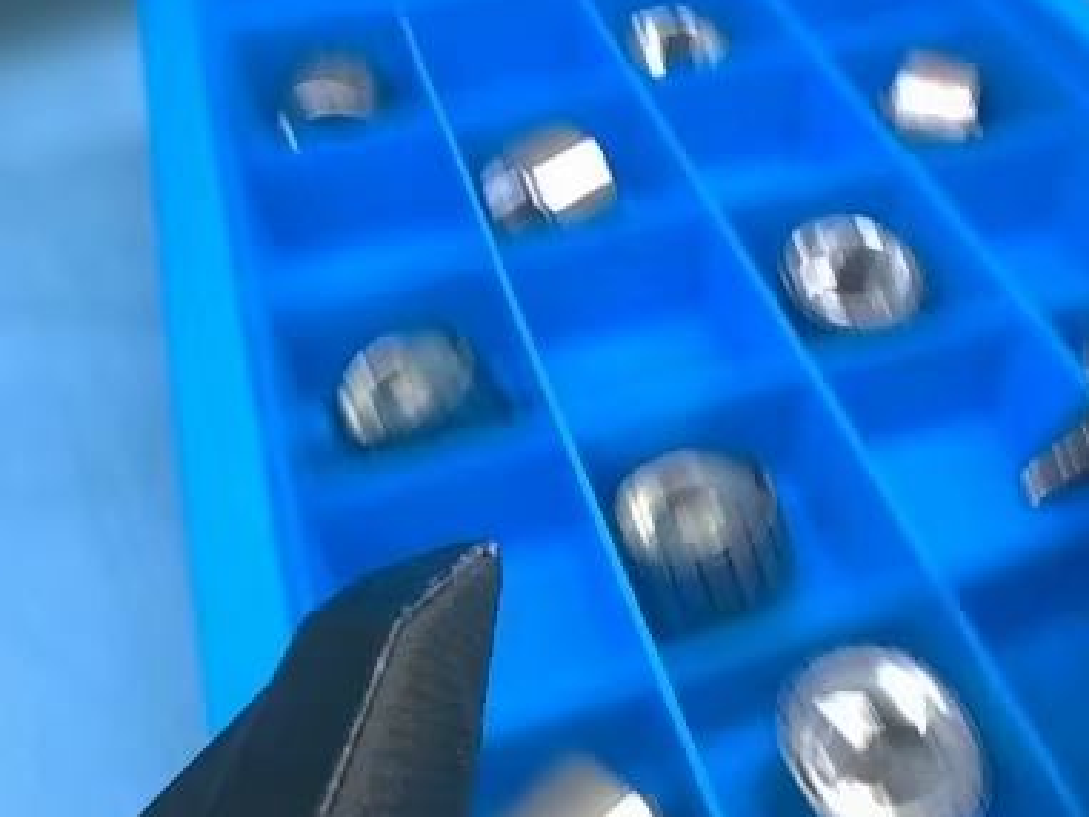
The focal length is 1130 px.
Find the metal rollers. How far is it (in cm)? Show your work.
Location: (693, 532)
Opposite edges: (676, 452), (731, 615)
Size in pixels = √((731 − 676)² + (615 − 452)²) = 172 px
True size ≈ 3.5 cm
Depth = focal length × true size ÷ size in pixels = 1130 × 3.5 ÷ 172 = 23.0 cm
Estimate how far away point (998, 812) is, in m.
0.19
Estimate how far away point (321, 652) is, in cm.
7.8
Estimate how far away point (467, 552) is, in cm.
9.7
